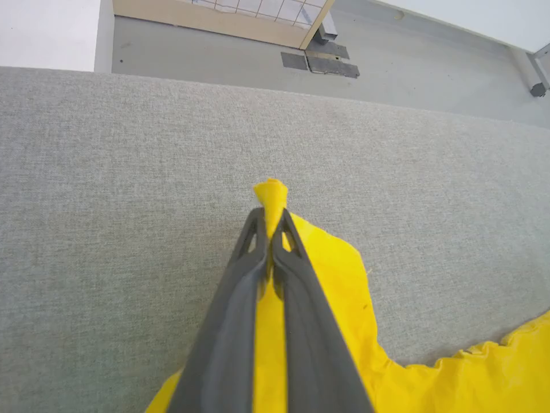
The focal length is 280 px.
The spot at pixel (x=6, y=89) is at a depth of 147 millimetres.
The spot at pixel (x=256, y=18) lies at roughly 649 millimetres from the camera.
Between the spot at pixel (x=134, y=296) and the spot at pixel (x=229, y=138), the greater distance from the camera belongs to the spot at pixel (x=229, y=138).
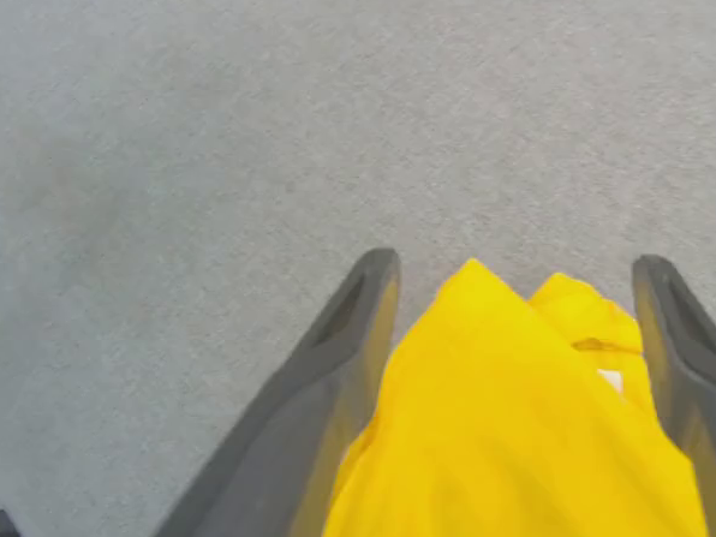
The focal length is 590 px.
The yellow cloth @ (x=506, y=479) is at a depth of 197 millimetres.
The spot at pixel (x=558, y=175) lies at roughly 266 millimetres from the camera.
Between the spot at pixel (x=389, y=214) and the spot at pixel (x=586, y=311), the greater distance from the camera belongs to the spot at pixel (x=389, y=214).
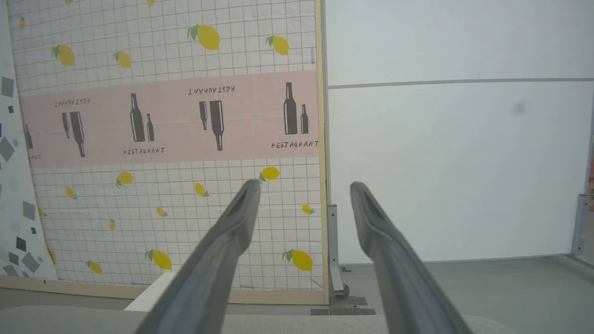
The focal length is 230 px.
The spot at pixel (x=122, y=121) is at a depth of 886 millimetres.
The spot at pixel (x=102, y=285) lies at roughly 1024 millimetres from the camera.
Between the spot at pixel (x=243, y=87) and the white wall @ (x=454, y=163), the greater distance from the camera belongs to the white wall @ (x=454, y=163).
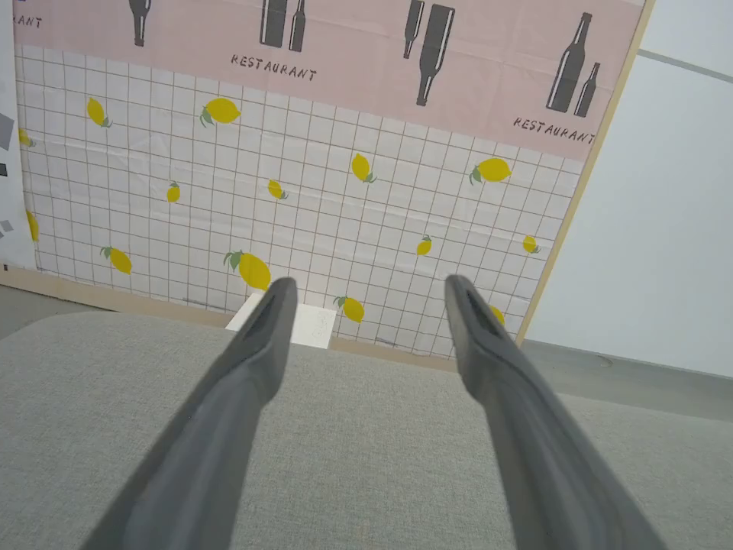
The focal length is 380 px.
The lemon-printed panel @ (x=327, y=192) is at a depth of 845 millimetres.
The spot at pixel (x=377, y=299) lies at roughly 945 millimetres from the camera.
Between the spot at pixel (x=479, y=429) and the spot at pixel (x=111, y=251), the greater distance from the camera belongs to the spot at pixel (x=111, y=251).
